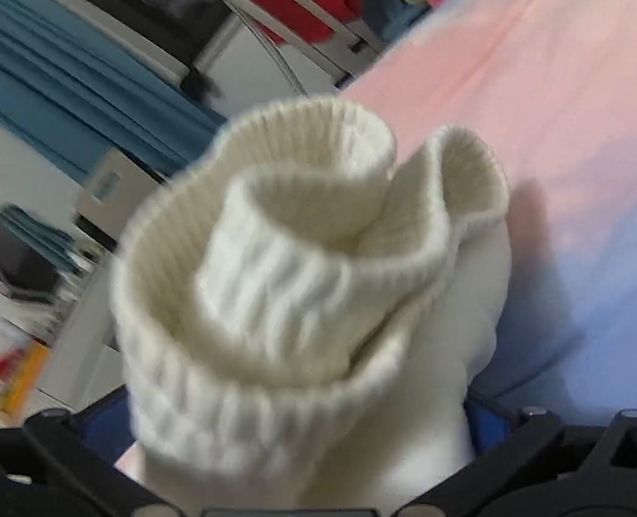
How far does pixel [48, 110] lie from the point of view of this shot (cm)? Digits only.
182.1
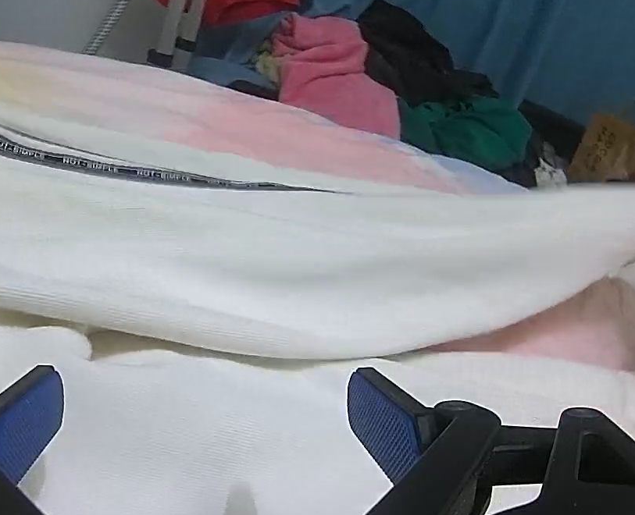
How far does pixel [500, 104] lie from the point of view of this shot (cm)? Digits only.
144.6
